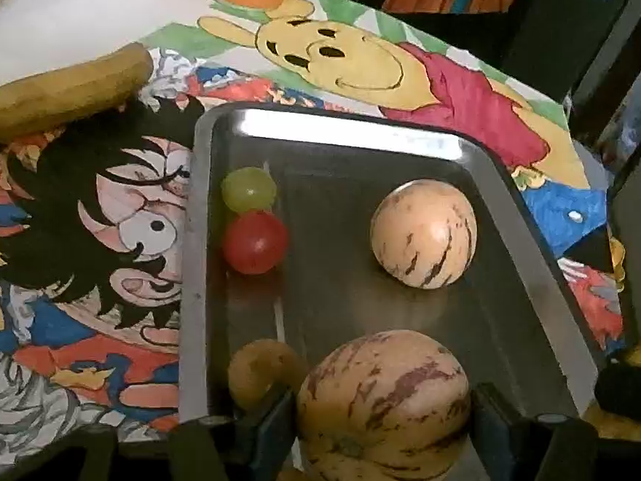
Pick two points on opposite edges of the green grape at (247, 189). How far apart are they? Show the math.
Actual size ≈ 2.8 cm
Endpoints: (221, 193), (275, 186)
Apparent size = √((275 − 221)² + (193 − 186)²) = 54 px
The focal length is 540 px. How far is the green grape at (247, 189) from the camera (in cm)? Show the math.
Depth = focal length × actual size ÷ apparent size = 540 × 2.8 ÷ 54 = 28.0 cm
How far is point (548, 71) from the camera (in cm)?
183.8
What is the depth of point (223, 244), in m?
0.240
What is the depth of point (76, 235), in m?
0.225
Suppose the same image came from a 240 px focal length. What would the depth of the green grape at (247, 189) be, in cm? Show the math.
Depth = focal length × actual size ÷ apparent size = 240 × 2.8 ÷ 54 = 12.4 cm
